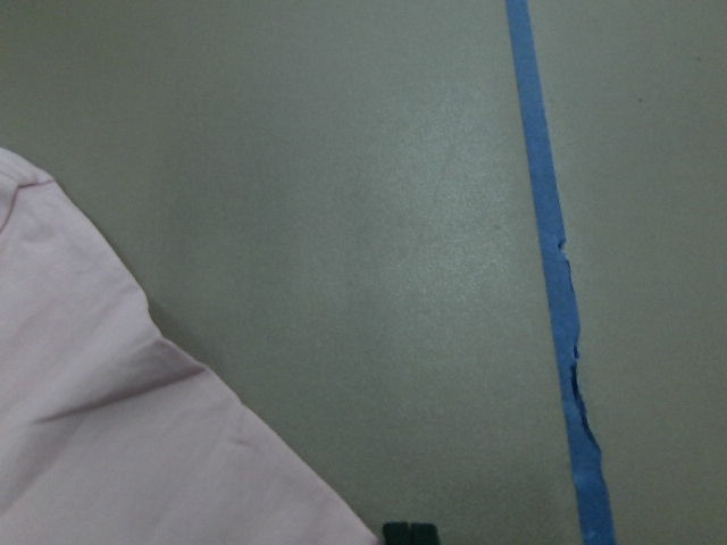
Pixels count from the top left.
Tell me how far it is between the spot at (118, 235) and the spot at (424, 361). Report lengths in inches. No need to be exact. Leave out the unit. -> 5
How much distance separates the camera from the spot at (245, 518)? Report lengths in inches. No need to be exact. Leave out the unit. -> 6
What is the distance between the spot at (531, 132) and the spot at (534, 461), measured point to point? Report lengths in inches. No need to be exact. Leave out the unit. -> 5
I'm checking: the spot at (531, 132) further than 10 in from the camera? Answer yes or no. -> no
The spot at (243, 405) or the spot at (709, 185), which one's closer? -> spot at (243, 405)
Give me the depth of the spot at (118, 235). Report lengths in inches. No need to be exact. Leave out the unit. -> 8
What distance separates the spot at (424, 361) from the camera? Report lengths in inches. No need to be exact. Leave out the unit. -> 7
